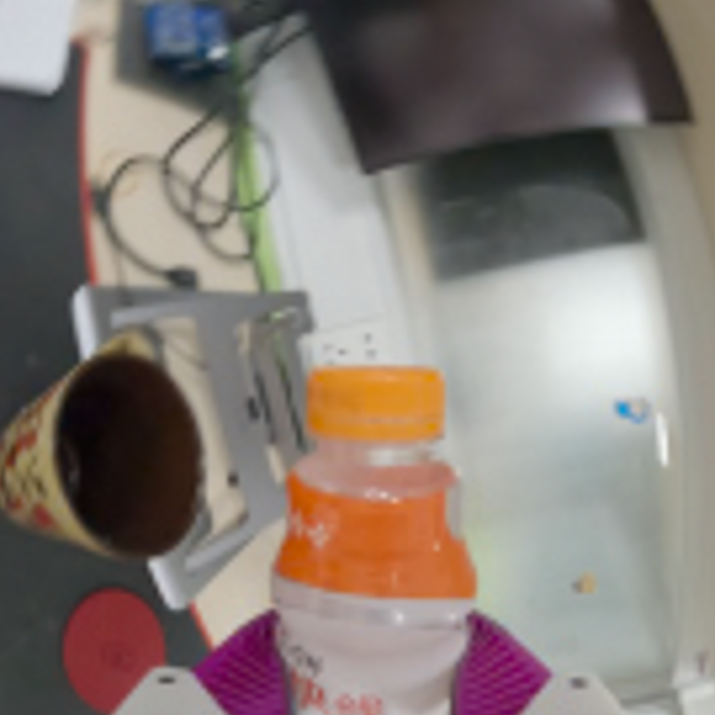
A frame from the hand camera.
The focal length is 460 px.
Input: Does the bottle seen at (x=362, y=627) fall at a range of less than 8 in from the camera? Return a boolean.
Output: True
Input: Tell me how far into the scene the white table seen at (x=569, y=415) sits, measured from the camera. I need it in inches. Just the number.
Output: 16.7
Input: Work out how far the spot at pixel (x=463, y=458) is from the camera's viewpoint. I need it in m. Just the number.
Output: 0.466
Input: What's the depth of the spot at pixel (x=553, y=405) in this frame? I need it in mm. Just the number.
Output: 429
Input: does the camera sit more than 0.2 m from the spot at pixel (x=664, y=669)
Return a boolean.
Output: True
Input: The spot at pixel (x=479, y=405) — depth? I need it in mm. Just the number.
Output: 456
